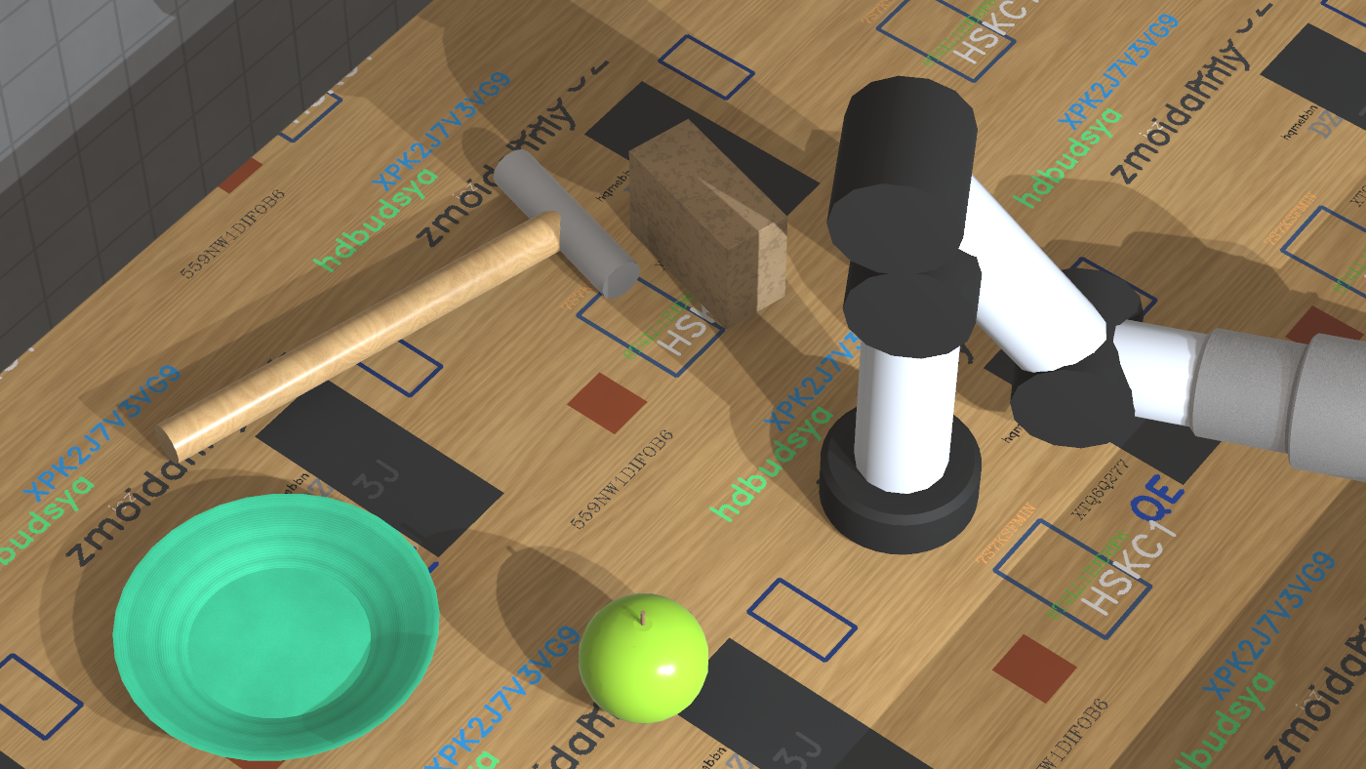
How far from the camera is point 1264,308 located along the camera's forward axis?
2073 mm

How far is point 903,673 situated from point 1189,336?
24.0cm

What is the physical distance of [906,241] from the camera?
1768 millimetres

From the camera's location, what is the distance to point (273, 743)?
1.868 m

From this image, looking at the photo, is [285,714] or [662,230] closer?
[285,714]

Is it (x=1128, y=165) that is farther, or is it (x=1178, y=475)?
(x=1128, y=165)

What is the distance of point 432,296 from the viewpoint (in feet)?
6.718

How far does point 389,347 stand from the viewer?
2054 mm

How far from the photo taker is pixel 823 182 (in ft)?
7.003

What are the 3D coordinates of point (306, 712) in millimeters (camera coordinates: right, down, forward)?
(-199, 174, 1893)

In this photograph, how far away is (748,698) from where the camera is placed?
6.245 ft

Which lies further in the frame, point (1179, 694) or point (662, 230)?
point (662, 230)

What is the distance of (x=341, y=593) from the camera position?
6.368 ft

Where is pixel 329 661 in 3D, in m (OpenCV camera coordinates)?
(-0.189, 0.148, 1.913)

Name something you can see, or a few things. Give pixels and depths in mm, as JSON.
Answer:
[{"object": "hammer", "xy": [417, 305], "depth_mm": 2043}, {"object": "box", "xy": [707, 223], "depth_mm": 2019}]

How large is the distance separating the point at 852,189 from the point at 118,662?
47.4 centimetres

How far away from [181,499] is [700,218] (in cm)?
33.0

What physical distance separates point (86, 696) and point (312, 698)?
12.1 cm
